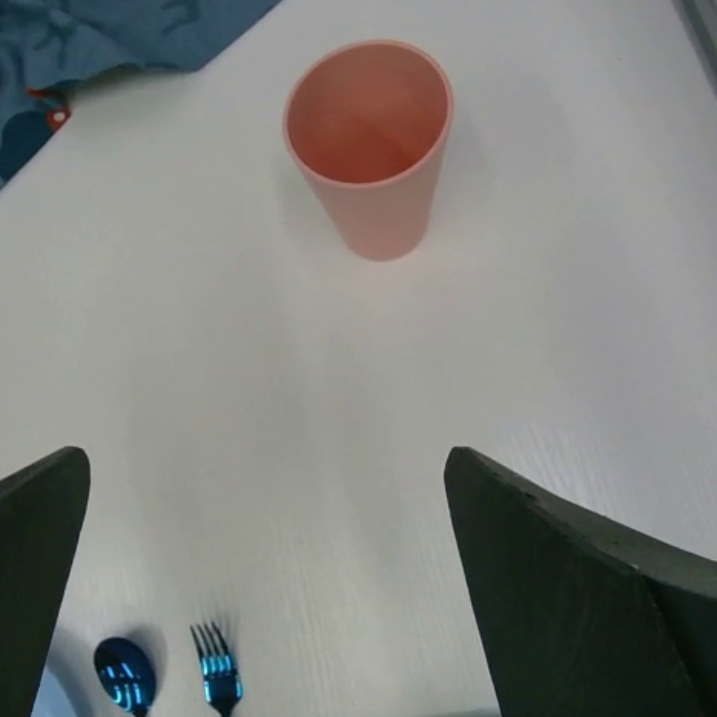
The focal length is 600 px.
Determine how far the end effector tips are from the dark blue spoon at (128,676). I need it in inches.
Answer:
11.9 inches
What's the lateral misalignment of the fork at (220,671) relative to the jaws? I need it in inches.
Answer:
left by 1.3 inches
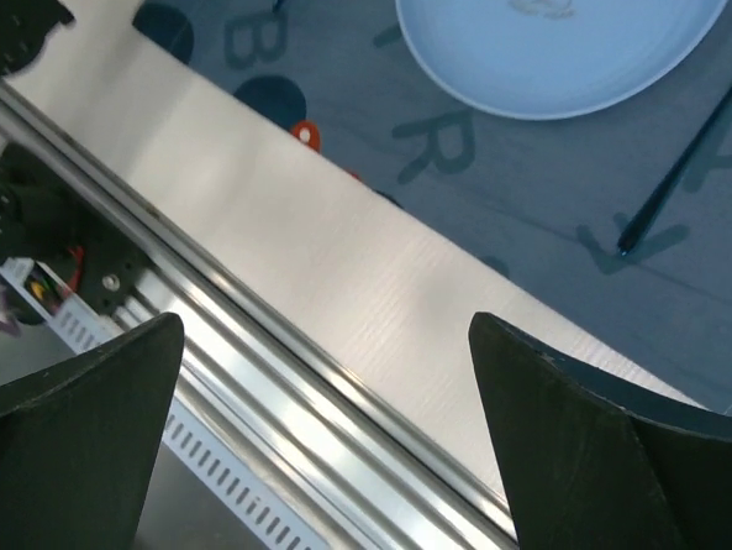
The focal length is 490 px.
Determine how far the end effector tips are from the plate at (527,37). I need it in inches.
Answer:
10.9 inches
